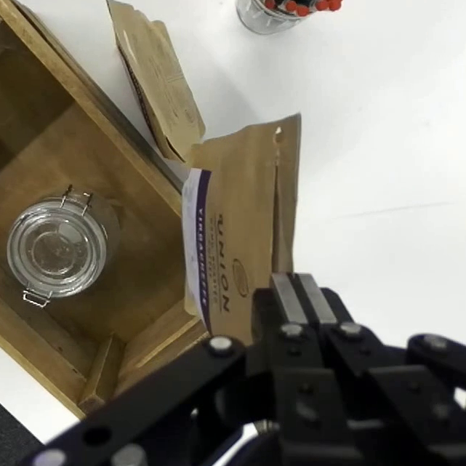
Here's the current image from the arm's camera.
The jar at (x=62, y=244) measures 121 mm across.
